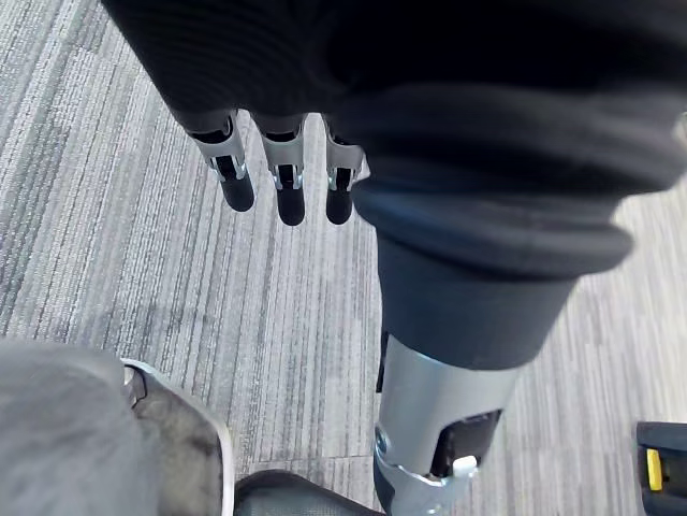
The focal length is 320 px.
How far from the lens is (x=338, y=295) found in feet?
1.577

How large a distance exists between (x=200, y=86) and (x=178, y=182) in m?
0.374

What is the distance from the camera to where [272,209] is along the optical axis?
17.87 inches

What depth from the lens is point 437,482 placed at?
0.100 m

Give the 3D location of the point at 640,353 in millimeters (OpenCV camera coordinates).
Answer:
(1013, 291, 1122)

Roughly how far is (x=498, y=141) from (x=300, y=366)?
16.37 inches

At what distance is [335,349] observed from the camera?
1.501 feet

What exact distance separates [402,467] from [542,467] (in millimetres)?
808

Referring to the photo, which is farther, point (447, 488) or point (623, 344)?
point (623, 344)

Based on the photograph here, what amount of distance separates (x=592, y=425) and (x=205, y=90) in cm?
110.5

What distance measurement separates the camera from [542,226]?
0.051 metres

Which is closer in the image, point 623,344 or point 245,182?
point 245,182

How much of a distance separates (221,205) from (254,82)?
383mm

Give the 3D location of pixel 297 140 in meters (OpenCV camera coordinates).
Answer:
(-0.022, -0.054, 0.135)

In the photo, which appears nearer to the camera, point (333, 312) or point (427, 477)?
point (427, 477)

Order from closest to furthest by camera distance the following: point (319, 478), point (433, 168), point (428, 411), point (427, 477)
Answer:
point (433, 168) < point (428, 411) < point (427, 477) < point (319, 478)

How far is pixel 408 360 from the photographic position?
0.070 metres

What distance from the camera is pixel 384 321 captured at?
0.074m

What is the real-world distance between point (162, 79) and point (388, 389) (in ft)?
0.307

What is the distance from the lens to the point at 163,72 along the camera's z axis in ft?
0.225

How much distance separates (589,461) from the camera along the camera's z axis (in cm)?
80.1

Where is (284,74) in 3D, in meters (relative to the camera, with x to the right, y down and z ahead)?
(-0.012, -0.037, 0.061)

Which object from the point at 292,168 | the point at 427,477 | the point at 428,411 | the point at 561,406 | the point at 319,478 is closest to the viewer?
the point at 428,411
